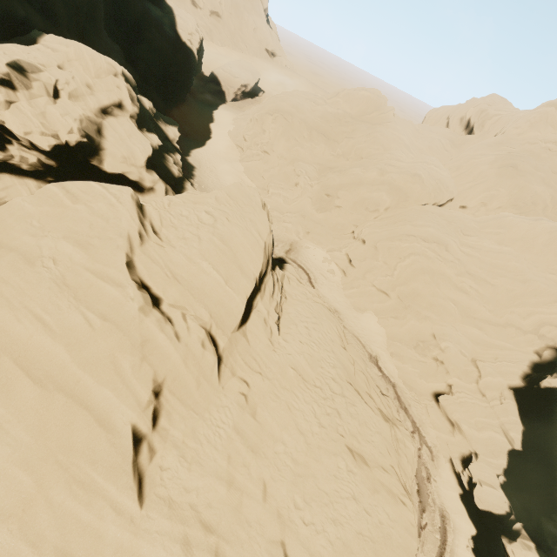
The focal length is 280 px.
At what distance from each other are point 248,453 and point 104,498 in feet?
15.7

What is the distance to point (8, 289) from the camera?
8875 mm

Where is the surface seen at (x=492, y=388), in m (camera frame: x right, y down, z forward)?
(16.71, 8.61, 21.78)

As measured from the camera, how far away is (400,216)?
2991cm

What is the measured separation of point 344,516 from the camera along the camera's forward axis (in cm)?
1077

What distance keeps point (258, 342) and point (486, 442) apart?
19749 millimetres

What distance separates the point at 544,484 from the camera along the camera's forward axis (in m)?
17.8

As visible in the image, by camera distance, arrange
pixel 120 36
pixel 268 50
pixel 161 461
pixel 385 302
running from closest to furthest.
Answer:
pixel 161 461
pixel 385 302
pixel 120 36
pixel 268 50

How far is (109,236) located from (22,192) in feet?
59.7

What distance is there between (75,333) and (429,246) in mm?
27848

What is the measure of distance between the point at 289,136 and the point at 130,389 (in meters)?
37.6

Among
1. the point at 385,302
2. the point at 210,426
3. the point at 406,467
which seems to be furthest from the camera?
the point at 385,302

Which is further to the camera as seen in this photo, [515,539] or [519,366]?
[519,366]

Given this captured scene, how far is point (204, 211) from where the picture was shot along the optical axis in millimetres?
13953

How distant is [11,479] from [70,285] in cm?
564

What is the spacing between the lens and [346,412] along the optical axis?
14.5m

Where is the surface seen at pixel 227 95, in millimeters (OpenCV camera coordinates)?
(-10443, -37578, 57125)

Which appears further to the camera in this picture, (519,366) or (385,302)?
(385,302)

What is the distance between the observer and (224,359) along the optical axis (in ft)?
40.1

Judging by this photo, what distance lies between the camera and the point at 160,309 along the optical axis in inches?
412

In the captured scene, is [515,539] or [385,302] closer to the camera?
[515,539]

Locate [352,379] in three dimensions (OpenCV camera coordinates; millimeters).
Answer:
(4463, 6081, 16703)

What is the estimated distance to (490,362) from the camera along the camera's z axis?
23234mm
